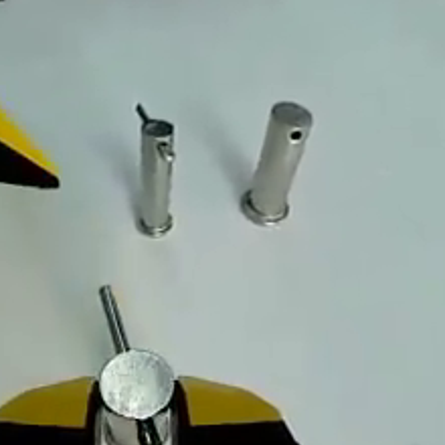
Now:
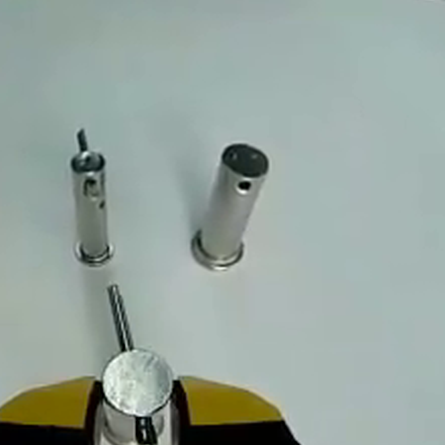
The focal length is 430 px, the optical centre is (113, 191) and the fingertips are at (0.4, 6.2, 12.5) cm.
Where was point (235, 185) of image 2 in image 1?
[287, 136]
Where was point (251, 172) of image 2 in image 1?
[299, 125]
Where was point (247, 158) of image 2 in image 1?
[294, 113]
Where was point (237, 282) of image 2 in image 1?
[287, 234]
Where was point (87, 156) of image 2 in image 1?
[154, 124]
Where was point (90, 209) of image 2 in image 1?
[161, 173]
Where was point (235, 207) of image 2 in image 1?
[285, 161]
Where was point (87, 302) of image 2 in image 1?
[151, 273]
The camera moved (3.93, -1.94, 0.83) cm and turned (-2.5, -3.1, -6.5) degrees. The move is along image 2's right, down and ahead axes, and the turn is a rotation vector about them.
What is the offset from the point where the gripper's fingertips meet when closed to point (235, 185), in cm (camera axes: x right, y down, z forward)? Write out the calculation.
Same point in image 1: (287, 136)
Lens distortion: too large to triangulate
Estimated depth ≈ 16.4 cm
Right of the camera ≈ 4.8 cm
Down from the camera ≈ -0.3 cm
From the fingertips = (right, down, depth) - fingertips = (4.8, -0.3, 16.4) - (0.4, 6.2, 12.5) = (4.4, -6.5, 3.9) cm
Between the fingers? no
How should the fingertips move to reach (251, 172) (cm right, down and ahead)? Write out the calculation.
Same point in image 1: (299, 125)
Lens distortion: too large to triangulate
Estimated depth ≈ 16.0 cm
Right of the camera ≈ 5.4 cm
Down from the camera ≈ -0.7 cm
From the fingertips = (right, down, depth) - fingertips = (5.4, -0.7, 16.0) - (0.4, 6.2, 12.5) = (5.0, -6.9, 3.5) cm
Between the fingers? no
